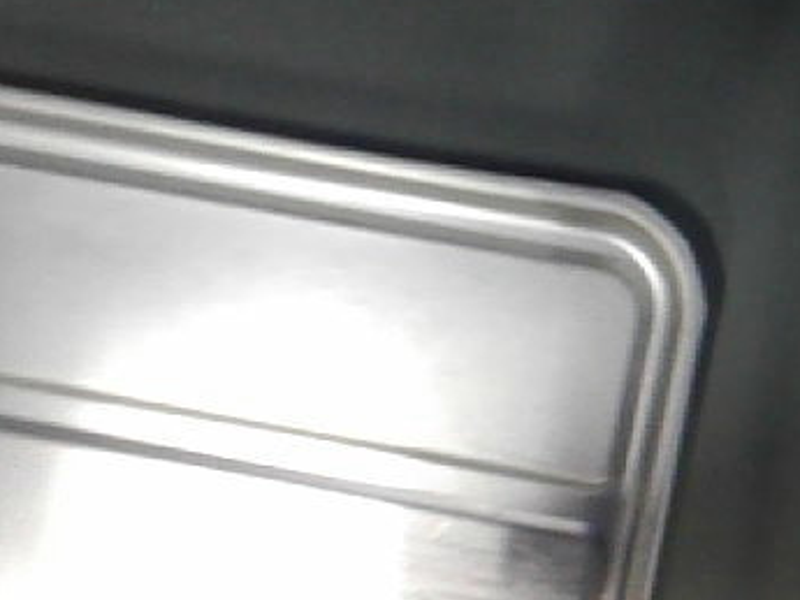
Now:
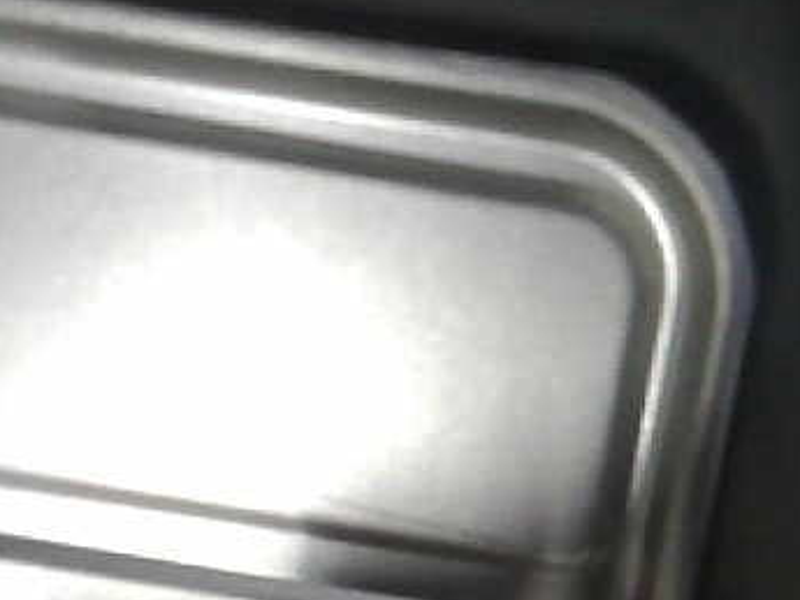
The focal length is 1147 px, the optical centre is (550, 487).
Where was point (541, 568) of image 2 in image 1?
[576, 486]
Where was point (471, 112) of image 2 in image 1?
[544, 222]
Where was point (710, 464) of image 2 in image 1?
[675, 422]
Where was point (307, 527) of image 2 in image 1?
[439, 458]
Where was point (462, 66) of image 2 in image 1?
[540, 197]
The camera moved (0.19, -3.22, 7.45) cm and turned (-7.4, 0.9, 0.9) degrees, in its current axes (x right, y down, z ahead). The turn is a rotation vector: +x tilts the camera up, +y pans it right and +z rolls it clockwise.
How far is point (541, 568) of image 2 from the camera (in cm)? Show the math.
Match in image 1: (576, 486)
Lens distortion: small
Corrected for the turn = (576, 486) rotated by (7.4, -0.9, -0.9) degrees = (557, 337)
Parallax in y = 337 − 568 = -231 px
Pixels from centre = 337 − 487 = -150 px
Depth = (focal length × move down − pixels from centre × move ahead) ÷ parallax = (1147 × (-3.22) − (-150) × 7.45) ÷ (-231) = (-3693.34 − (-1117.5)) ÷ (-231) = -2575.84 ÷ (-231) = 11.2 cm
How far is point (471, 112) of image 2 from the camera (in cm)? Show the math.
Match in image 1: (544, 222)
Lens distortion: small
Corrected for the turn = (544, 222) rotated by (7.4, -0.9, -0.9) degrees = (520, 60)
Parallax in y = 60 − 112 = -52 px
Pixels from centre = 60 − 487 = -427 px
Depth = (focal length × move down − pixels from centre × move ahead) ÷ parallax = (1147 × (-3.22) − (-427) × 7.45) ÷ (-52) = (-3693.34 − (-3181.15)) ÷ (-52) = -512.19 ÷ (-52) = 9.8 cm
